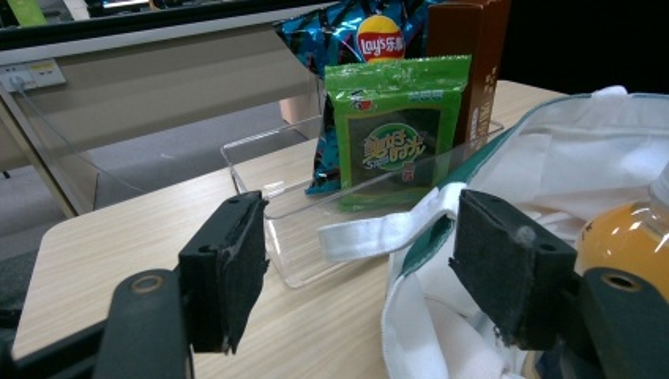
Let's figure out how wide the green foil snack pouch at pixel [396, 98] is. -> about 10.5 centimetres
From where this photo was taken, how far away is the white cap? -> about 12.4 centimetres
